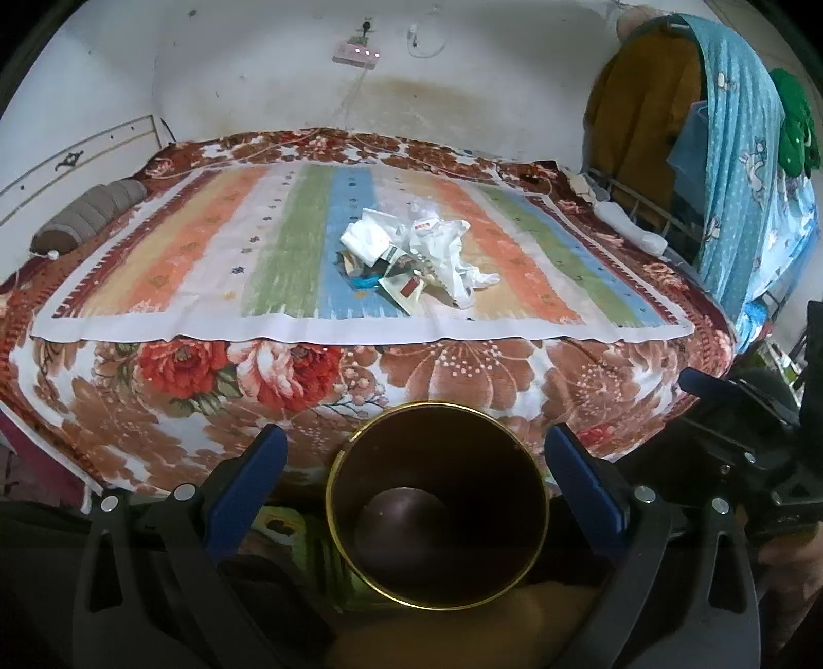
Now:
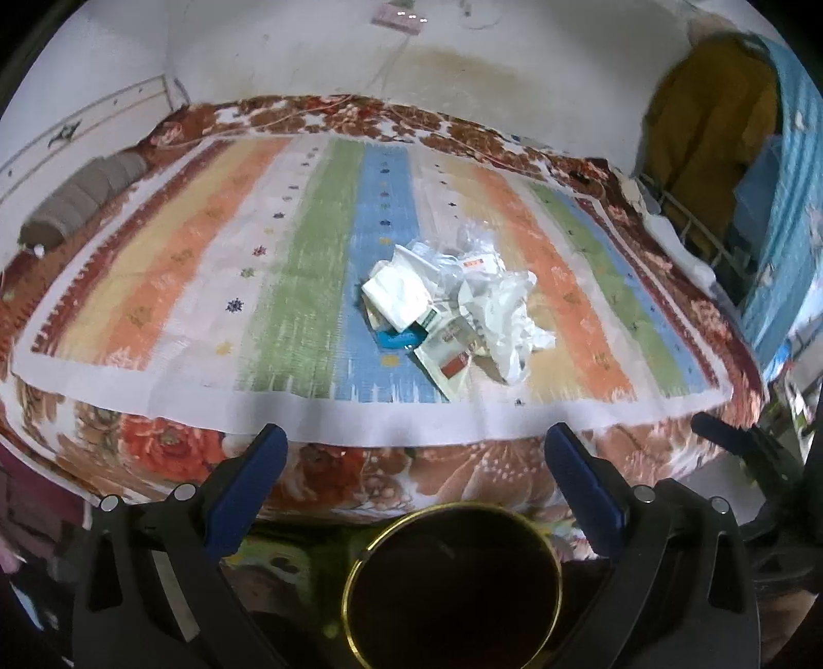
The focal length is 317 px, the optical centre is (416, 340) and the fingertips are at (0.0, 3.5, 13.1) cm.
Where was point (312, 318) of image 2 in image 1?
[299, 273]
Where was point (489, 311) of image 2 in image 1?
[432, 245]
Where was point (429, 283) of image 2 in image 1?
[386, 232]
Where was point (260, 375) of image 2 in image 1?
[259, 307]
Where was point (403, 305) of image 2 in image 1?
[370, 247]
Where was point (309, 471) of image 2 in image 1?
[297, 366]
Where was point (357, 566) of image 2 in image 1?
[340, 456]
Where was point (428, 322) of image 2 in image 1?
[390, 257]
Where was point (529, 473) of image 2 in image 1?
[486, 370]
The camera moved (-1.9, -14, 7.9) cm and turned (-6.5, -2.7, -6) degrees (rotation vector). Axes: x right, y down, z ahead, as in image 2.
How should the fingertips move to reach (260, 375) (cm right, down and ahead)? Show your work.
Match in image 1: (259, 307)
Lens distortion: too large to triangulate
Depth by eye ≈ 29.0 cm
Right of the camera ≈ -15.7 cm
Down from the camera ≈ 3.6 cm
Offset = (right, down, depth) - fingertips = (-15.7, 3.6, 29.0) - (0.0, 3.5, 13.1) = (-15.7, 0.1, 15.9) cm
Between the fingers? no
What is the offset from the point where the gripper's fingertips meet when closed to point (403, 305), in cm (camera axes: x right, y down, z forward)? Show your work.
Match in image 1: (370, 247)
Lens distortion: small
Without the rotation = (370, 247) rotated by (6.5, 2.7, 6) degrees = (396, 203)
Shift in y = 203 - 305 = -102 px
Pixels from centre = 203 - 340 = -137 px
Depth = (focal length * move down - pixels from centre * move ahead) / shift = (317 * (-14) - (-137) * 7.9) / (-102) = (-4438 - (-1082.3)) / (-102) = -3355.7 / (-102) = 32.9 cm
Right of the camera = (x - centre x) * depth / focal length = (403 - 416) * 32.9 / 317 = -1.3 cm
Down from the camera = (y - centre y) * depth / focal length = (305 - 340) * 32.9 / 317 = -3.6 cm
Offset = (right, down, depth) - fingertips = (-1.3, -3.6, 32.9) - (0.0, 3.5, 13.1) = (-1.3, -7.1, 19.8) cm
Between the fingers? no
